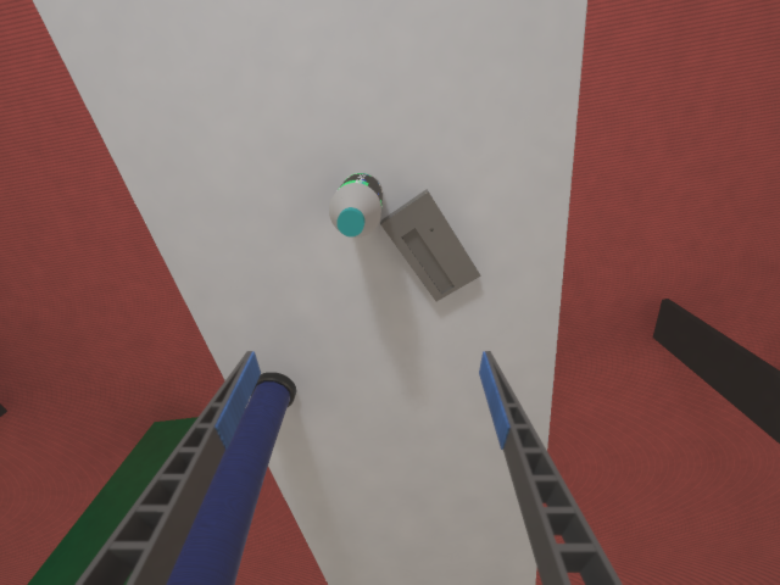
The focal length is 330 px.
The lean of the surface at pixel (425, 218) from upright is 90 deg.
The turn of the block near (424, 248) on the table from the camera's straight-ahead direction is 35 deg.
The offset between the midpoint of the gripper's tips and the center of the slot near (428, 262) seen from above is 13.6 cm.
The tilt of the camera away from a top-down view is 28 deg.
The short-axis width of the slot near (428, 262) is 2.6 cm.
